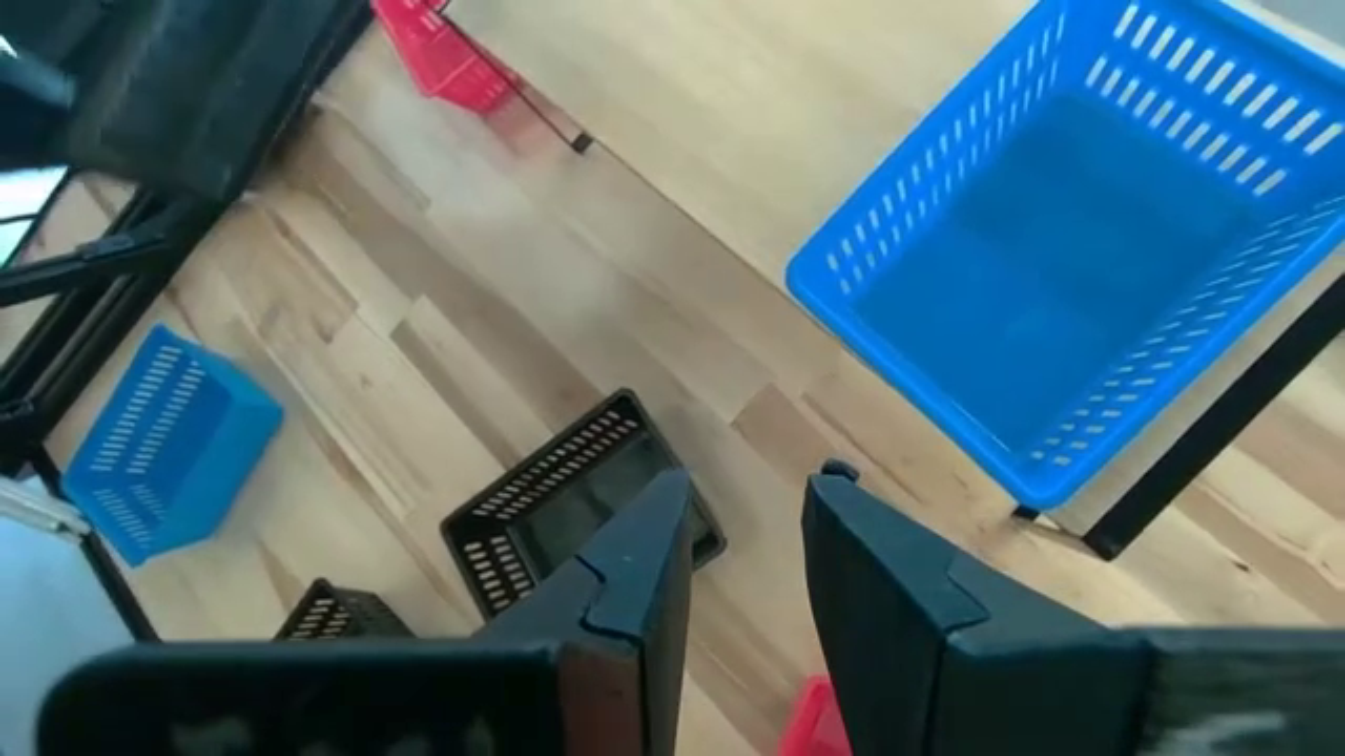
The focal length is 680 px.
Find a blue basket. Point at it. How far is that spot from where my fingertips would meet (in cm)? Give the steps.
Where the fingertips would meet: pixel (751, 496), depth: about 10.9 cm
Blue basket: pixel (1072, 274), depth: about 26.1 cm
Forward = object depth - fingertip depth = 26.1 - 10.9 = 15.2 cm
Right of the fingertips: about 13.9 cm
Down from the fingertips: about -6.0 cm
Distance = sqrt(forward^2 + right^2 + down^2) = sqrt(15.2^2 + 13.9^2 + (-6.0)^2) = 21.5 cm
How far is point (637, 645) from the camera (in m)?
0.057
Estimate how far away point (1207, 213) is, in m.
0.249
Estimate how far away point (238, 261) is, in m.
0.587
